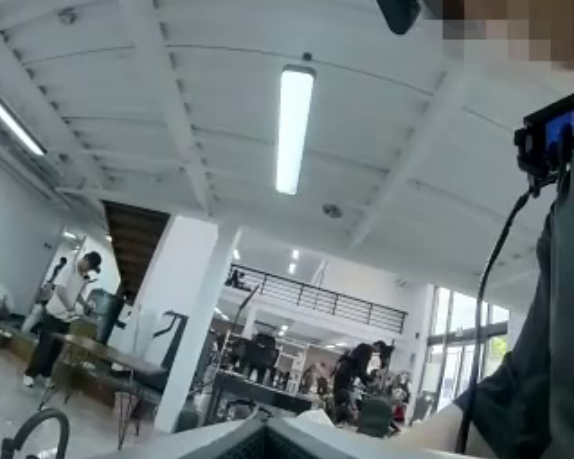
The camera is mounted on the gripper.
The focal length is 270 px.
Which is closer: pixel (x=92, y=108), pixel (x=411, y=65)?
Closer: pixel (x=411, y=65)
Depth estimate for pixel (x=234, y=159), please. Give it in cm.
The depth is 289 centimetres.
So which is further, pixel (x=326, y=200) or pixel (x=126, y=434)?
That would be pixel (x=326, y=200).
What's the distance from my viewpoint to pixel (x=319, y=348) (cm)?
It's roughly 507 centimetres from the lens.
What's the range from the camera to pixel (x=330, y=49) (cm)?
165 centimetres from the camera.
Estimate the true distance between pixel (x=330, y=49) and pixel (x=326, y=200). Give it in cm.
approx 170 centimetres
